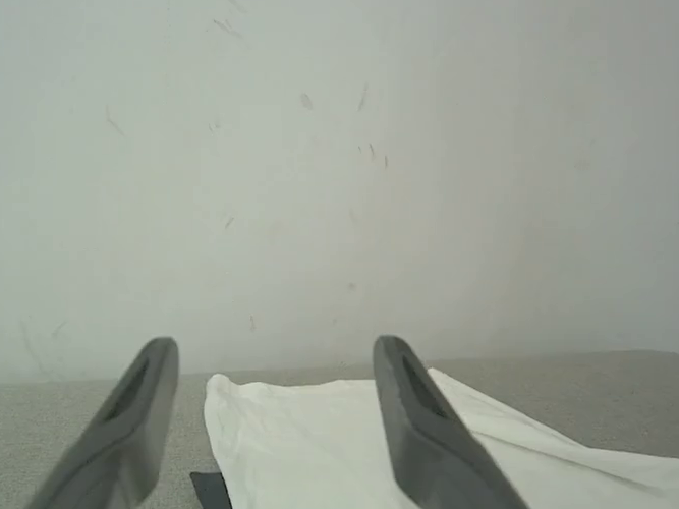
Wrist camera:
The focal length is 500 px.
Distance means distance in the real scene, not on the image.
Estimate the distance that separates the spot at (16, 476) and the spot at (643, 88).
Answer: 0.763 m
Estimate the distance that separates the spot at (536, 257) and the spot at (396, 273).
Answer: 0.197 m
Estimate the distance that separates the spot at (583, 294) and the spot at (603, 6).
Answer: 0.368 m
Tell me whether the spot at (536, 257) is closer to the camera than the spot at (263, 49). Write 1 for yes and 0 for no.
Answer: 0
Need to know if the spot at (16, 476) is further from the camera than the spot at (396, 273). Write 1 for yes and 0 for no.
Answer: 0
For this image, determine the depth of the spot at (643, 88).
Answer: 0.649 m
